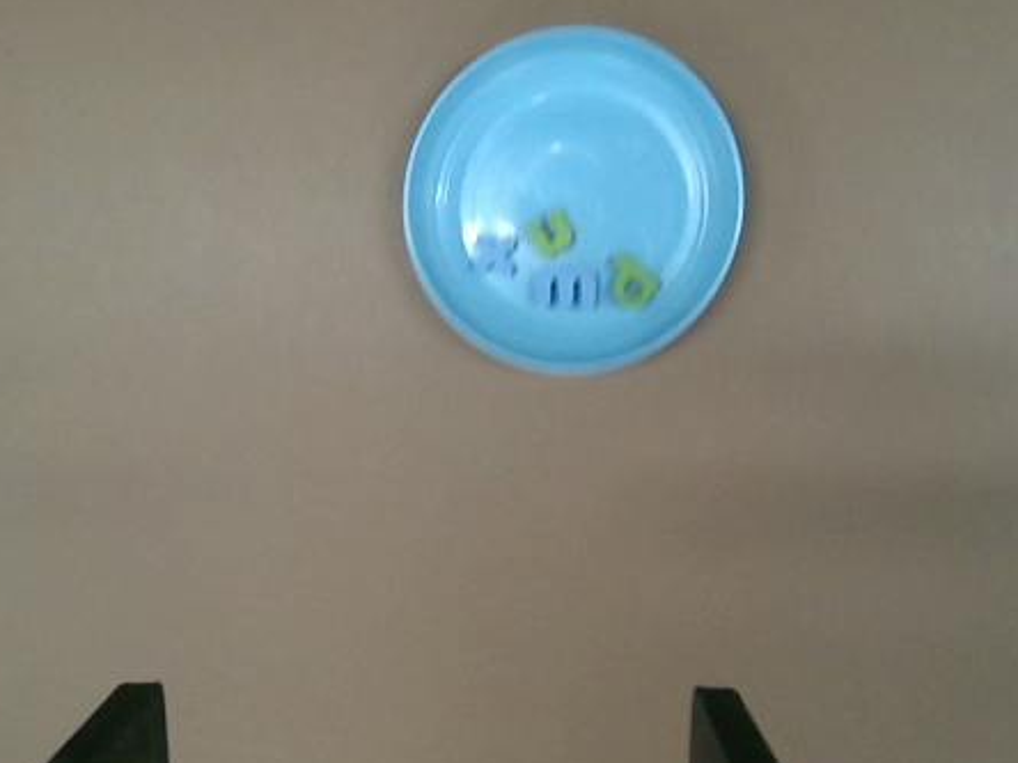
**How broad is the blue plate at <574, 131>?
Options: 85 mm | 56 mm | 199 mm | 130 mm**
199 mm

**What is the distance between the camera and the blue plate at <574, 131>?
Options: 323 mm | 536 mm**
536 mm

